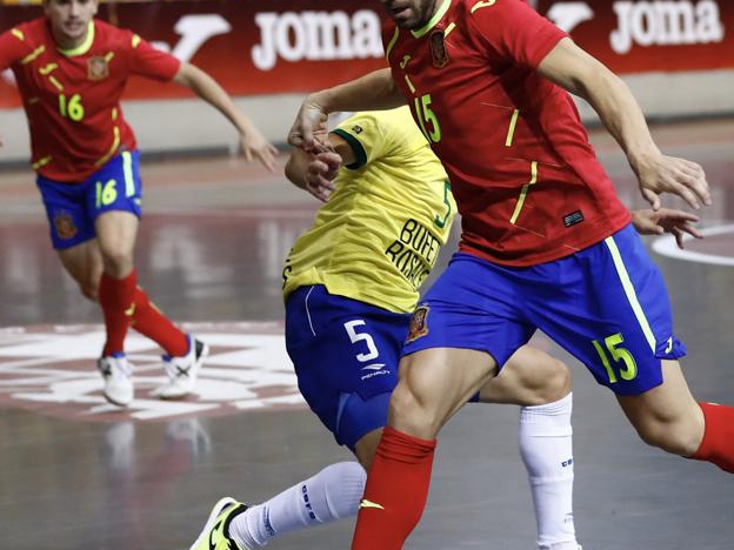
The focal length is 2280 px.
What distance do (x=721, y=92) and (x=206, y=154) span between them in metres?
8.54

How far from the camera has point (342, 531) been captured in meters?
7.56

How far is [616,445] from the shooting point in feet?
29.1

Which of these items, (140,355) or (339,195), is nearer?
(339,195)

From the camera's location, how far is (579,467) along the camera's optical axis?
27.6 feet

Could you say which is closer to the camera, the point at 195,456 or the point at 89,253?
the point at 195,456

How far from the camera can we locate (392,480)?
585cm

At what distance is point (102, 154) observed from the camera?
1077 cm

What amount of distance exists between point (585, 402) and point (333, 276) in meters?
3.61

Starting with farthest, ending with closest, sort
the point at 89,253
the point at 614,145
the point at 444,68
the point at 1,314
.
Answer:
the point at 614,145
the point at 1,314
the point at 89,253
the point at 444,68

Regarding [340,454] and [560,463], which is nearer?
[560,463]

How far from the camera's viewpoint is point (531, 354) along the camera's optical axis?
6.51 m

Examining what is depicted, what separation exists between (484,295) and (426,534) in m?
1.61

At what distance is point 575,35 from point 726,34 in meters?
2.90

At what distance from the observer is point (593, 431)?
923 centimetres

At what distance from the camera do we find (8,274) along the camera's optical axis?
15741 mm

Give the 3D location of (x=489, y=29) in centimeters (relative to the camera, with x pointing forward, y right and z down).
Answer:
(595, 32, -64)

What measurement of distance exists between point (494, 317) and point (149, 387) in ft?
17.1

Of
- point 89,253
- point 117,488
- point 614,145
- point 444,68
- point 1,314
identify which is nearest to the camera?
point 444,68

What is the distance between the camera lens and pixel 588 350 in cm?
615

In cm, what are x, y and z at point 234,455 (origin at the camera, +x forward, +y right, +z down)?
(903, -52, 71)

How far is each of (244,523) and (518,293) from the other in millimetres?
1122

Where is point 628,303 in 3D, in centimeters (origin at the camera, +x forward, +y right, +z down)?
(607, 70, 8)
